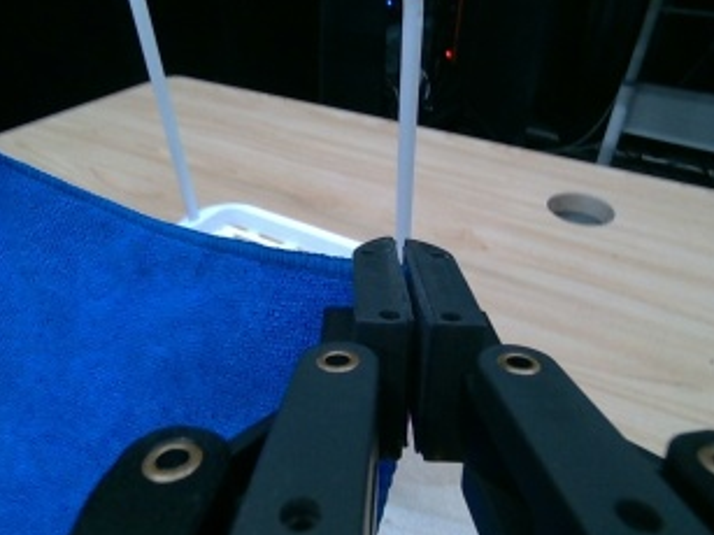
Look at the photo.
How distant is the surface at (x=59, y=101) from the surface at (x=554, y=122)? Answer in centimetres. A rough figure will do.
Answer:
Just about 169 cm.
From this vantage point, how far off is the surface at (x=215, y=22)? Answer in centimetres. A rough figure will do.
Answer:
The surface at (x=215, y=22) sits about 143 cm away.
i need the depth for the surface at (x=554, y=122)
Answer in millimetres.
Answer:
About 1975 mm.
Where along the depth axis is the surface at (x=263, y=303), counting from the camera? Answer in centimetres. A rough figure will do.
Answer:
15 cm or so.
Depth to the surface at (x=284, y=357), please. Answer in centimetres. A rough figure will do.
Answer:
It's roughly 14 cm from the lens.
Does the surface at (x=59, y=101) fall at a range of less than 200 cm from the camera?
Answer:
Yep
